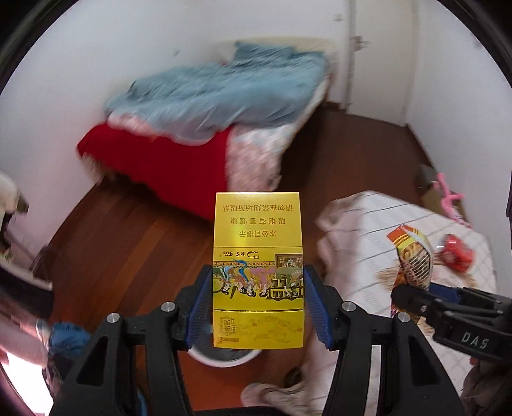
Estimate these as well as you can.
Horizontal move in the image needed to bring the yellow pack at (258, 279) to the white patterned cover at (356, 250): right.
the white patterned cover at (356, 250) is the destination; in depth from the camera, the yellow pack at (258, 279) goes farther
